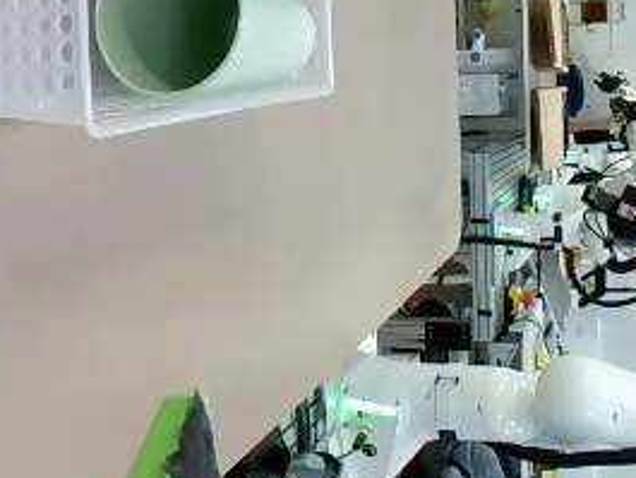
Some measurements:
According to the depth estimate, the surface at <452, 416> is 122.0 centimetres from the camera.
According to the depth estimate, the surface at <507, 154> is 315.8 centimetres from the camera.
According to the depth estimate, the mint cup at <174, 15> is 46.5 centimetres from the camera.
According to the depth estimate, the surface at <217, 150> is 74.8 centimetres from the camera.
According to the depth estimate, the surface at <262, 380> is 83.9 centimetres from the camera.
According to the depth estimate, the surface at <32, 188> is 47.2 centimetres from the camera.
